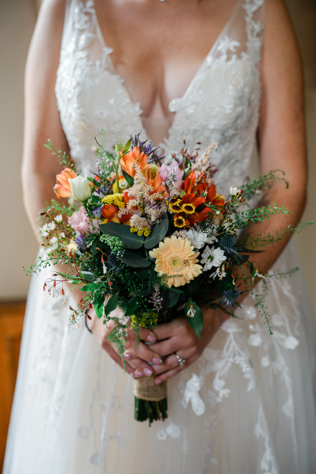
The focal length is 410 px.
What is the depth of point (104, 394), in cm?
74.6
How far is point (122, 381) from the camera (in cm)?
75.3
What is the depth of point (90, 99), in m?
0.828
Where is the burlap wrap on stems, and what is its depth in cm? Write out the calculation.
Location: (149, 389)
Edge pixels: (134, 385), (166, 394)
Size in pixels = √((166 - 134)² + (394 - 385)²) = 33 px
Actual size ≈ 5.5 cm
Distance from the camera = focal length × actual size / size in pixels = 410 × 5.5 / 33 = 68.3 cm
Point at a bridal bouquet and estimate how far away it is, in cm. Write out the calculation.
Location: (150, 244)
Edge pixels: (51, 142), (202, 323)
Size in pixels = √((202 - 51)² + (323 - 142)²) = 236 px
Actual size ≈ 32.2 cm
Distance from the camera = focal length × actual size / size in pixels = 410 × 32.2 / 236 = 55.9 cm
